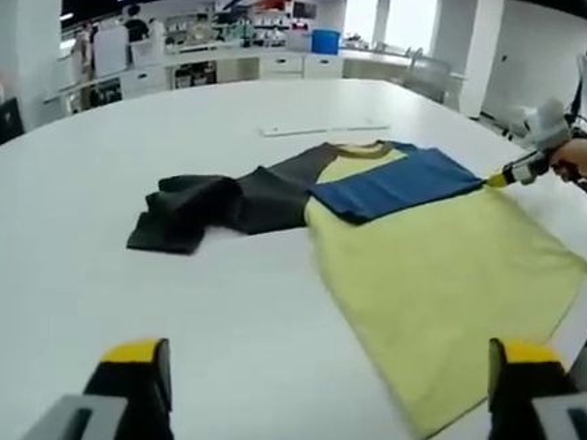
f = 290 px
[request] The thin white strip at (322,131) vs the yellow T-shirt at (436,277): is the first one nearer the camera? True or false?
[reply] false
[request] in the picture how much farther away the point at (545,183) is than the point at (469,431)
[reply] 32.3 centimetres
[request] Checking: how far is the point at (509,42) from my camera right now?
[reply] 315.4 centimetres
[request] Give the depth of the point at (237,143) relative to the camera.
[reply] 49.9 centimetres
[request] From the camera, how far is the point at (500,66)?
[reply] 351.5 centimetres
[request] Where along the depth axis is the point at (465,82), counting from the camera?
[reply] 341.4 centimetres
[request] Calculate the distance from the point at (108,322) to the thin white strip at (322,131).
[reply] 49.9 centimetres
